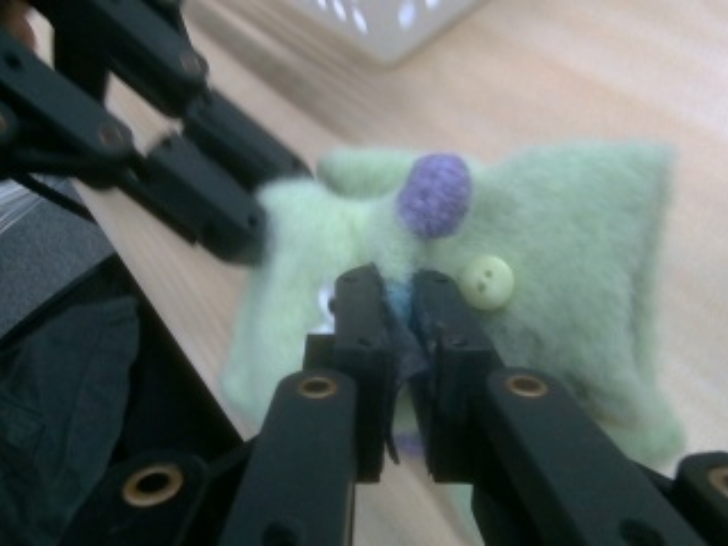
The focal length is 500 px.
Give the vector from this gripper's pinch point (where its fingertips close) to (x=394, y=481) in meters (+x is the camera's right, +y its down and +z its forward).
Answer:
(0.005, 0.055, 0.033)

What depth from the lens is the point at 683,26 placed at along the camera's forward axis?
7.99 inches

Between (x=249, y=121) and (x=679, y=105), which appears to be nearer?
(x=249, y=121)

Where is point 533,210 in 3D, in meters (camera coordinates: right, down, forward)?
(0.033, -0.012, 0.097)

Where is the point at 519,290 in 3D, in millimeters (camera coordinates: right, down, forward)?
(31, 3, 98)

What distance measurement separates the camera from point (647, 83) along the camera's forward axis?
19.4cm

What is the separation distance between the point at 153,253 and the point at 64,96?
4.13 inches

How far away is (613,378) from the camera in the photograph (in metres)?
0.096

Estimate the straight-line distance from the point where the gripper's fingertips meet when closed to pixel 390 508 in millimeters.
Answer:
68

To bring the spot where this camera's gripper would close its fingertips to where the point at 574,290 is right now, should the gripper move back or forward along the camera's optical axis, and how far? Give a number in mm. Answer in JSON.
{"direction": "back", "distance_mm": 18}

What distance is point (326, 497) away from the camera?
0.164ft

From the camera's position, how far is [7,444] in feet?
0.869

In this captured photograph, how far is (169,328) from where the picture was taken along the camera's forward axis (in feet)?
0.612

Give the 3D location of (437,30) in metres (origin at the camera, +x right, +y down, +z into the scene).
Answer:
(0.033, -0.110, 0.225)

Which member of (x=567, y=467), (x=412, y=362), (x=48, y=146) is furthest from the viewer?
(x=48, y=146)

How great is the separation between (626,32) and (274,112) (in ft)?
0.507

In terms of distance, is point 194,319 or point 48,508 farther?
point 48,508

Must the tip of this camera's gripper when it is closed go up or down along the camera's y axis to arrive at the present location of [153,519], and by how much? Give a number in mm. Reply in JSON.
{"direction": "down", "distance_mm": 19}

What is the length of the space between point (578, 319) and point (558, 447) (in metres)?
0.043

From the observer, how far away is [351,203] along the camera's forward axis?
112mm

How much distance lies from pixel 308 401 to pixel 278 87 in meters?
0.206

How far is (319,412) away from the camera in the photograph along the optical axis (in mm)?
63

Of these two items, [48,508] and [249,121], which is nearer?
[249,121]

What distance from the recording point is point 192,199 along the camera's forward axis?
11.7cm

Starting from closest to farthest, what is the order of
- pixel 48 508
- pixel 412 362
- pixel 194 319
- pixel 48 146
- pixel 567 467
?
pixel 567 467 → pixel 412 362 → pixel 48 146 → pixel 194 319 → pixel 48 508

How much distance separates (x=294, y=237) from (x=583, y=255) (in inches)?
2.26

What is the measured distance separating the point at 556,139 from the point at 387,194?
0.106 m
